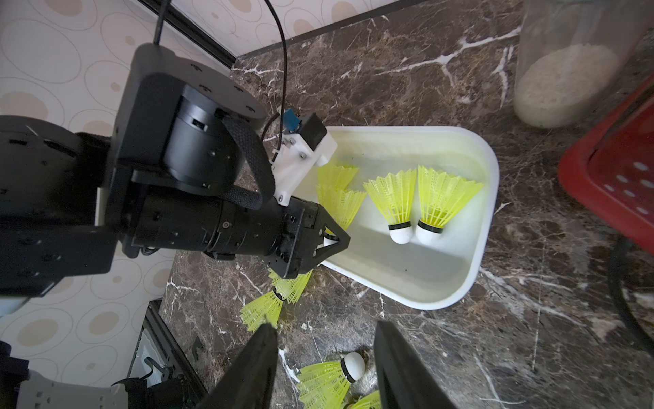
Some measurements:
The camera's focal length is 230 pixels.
Question: What is the lateral distance, with direction, from the gripper tips to the white storage box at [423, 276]?
Answer: 11.1 cm to the right

Question: What is the distance that the fingertips are from the neighbour shuttlecock at [446, 191]?
Answer: about 18.6 cm

Question: From the fingertips, how far forward (along the gripper axis) is the white storage box?
Answer: about 14.0 cm

